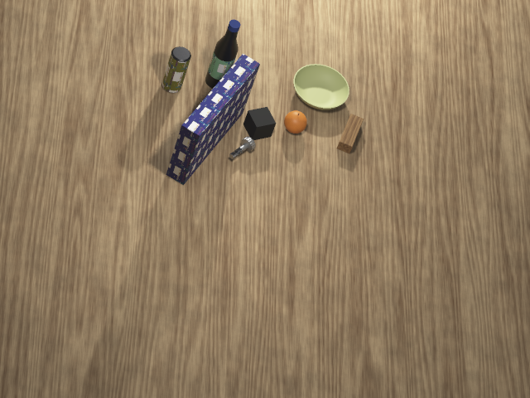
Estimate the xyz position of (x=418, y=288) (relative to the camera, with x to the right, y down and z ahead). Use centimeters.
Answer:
(39.3, 23.0, 536.4)

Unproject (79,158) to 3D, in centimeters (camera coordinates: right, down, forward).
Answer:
(-47.3, -10.3, 536.5)

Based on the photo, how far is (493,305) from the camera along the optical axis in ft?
17.68

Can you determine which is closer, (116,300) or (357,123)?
(116,300)

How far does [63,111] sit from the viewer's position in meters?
5.45

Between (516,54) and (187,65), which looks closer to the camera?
(187,65)

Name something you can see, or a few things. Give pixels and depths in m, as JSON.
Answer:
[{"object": "bottle", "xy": [224, 55], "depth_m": 5.510}, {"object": "block", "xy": [259, 123], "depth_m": 5.501}]

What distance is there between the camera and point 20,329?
500.8cm

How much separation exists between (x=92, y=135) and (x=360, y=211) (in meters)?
0.72

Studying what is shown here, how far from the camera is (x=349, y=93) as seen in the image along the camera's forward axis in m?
5.67

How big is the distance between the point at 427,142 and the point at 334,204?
0.37 meters

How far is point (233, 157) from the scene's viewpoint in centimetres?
545.7

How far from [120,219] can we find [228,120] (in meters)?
0.41

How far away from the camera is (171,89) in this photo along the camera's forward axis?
18.229ft

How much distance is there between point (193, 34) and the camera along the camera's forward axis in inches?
225.15

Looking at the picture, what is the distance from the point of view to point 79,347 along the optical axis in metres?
5.01

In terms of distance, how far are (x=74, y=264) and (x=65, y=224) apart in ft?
0.41
